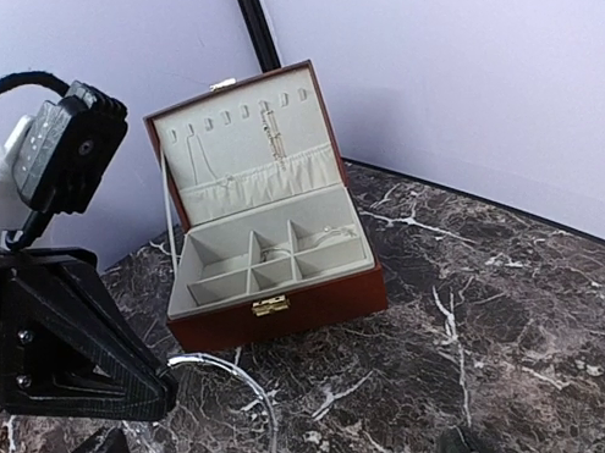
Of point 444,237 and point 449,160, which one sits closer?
point 444,237

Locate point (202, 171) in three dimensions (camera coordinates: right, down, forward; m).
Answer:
(-0.135, -0.075, 0.553)

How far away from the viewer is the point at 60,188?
0.506 ft

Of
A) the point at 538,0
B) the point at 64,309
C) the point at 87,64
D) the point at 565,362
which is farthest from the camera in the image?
the point at 87,64

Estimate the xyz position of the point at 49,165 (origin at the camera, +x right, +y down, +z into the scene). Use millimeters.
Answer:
(-98, -25, 141)

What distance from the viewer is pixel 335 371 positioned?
1.257 ft

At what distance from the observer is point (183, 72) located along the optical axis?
70.6cm

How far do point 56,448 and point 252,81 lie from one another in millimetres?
505

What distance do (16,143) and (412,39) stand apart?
512 millimetres

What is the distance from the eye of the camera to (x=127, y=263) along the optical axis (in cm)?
66.3

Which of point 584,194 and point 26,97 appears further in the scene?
point 26,97

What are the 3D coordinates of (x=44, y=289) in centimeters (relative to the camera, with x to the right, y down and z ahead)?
(-10.0, 2.4, 14.0)

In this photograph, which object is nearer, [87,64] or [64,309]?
[64,309]

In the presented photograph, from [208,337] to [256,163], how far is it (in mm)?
240

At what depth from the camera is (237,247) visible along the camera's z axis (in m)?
0.572

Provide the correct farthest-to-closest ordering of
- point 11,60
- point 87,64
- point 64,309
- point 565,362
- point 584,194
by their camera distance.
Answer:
point 87,64 > point 11,60 > point 584,194 > point 565,362 > point 64,309

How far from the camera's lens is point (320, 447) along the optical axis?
319mm

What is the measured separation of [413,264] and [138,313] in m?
0.368

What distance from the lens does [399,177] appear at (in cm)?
65.0

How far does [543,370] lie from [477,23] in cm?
38.4

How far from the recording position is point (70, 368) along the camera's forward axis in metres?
0.159

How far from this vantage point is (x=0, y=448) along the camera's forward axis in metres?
0.374

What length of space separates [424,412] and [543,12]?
415mm
